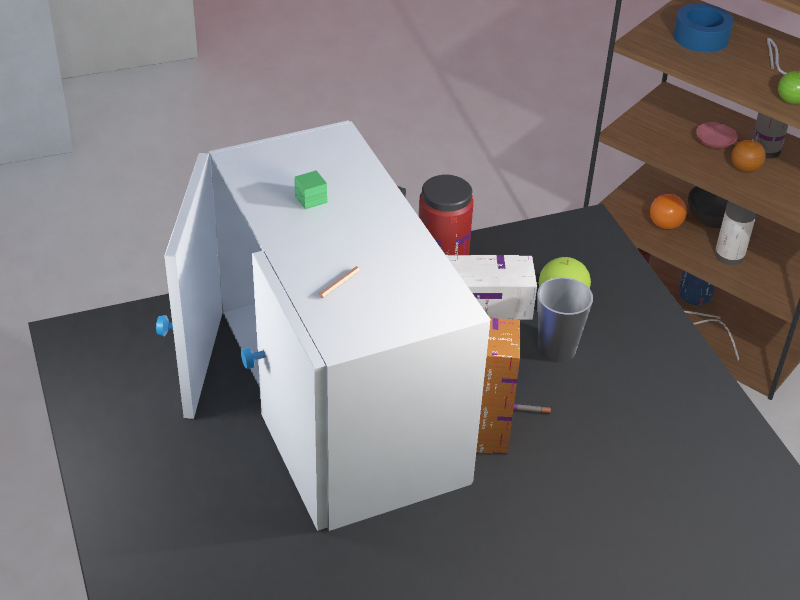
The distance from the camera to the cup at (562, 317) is six feet.
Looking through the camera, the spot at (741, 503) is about six feet away.
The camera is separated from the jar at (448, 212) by six feet.
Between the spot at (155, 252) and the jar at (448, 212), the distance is five feet.
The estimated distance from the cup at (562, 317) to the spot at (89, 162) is seven feet.
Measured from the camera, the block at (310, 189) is five feet away.
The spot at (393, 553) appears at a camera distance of five feet.
